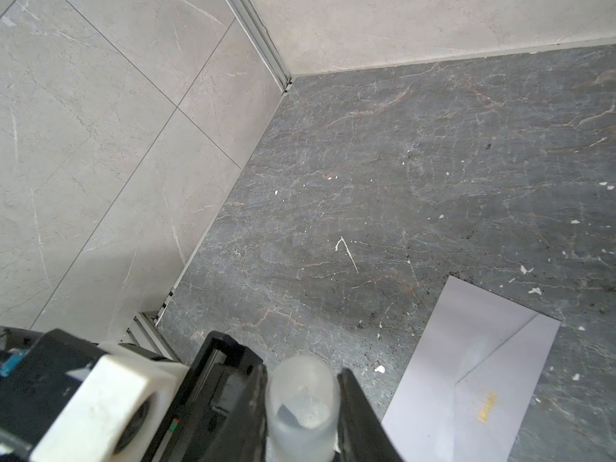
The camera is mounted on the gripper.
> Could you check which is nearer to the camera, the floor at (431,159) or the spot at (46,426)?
the spot at (46,426)
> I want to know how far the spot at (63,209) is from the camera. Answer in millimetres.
I'd estimate 490 mm.
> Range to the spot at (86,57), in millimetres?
465 mm, roughly.
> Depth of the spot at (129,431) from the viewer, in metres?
Maybe 0.090 m.
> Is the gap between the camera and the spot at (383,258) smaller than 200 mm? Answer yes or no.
No
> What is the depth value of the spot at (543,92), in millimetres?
Looks like 381 mm.
